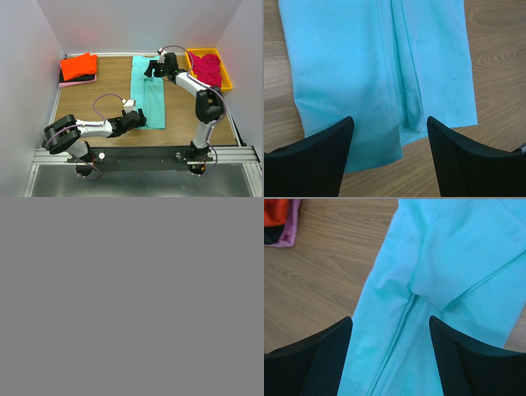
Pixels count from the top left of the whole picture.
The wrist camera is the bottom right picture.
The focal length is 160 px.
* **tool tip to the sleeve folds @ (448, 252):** 15.3 cm
